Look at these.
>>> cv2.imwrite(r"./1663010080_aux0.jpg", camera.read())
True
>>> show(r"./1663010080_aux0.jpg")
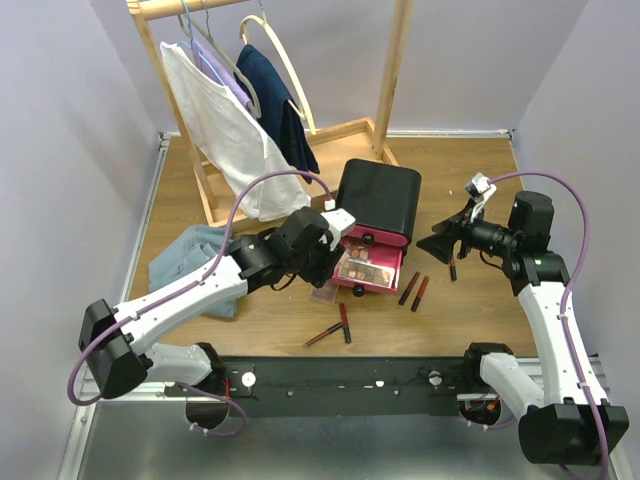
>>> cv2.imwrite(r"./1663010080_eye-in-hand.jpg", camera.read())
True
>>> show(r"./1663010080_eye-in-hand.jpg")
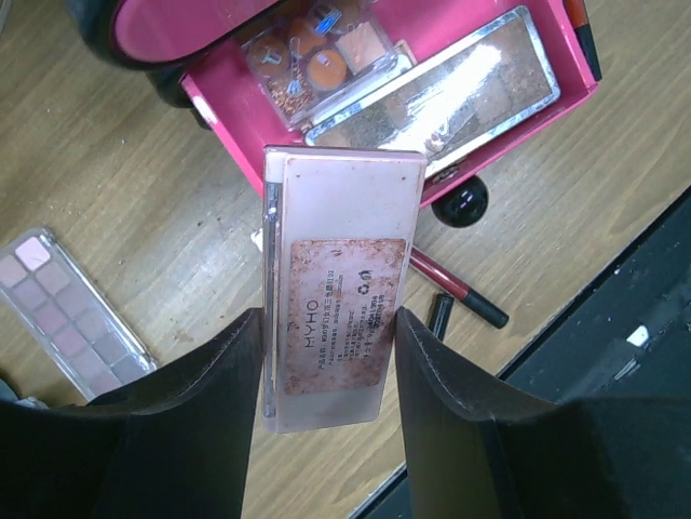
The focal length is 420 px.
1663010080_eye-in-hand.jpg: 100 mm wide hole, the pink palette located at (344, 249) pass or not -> Yes.
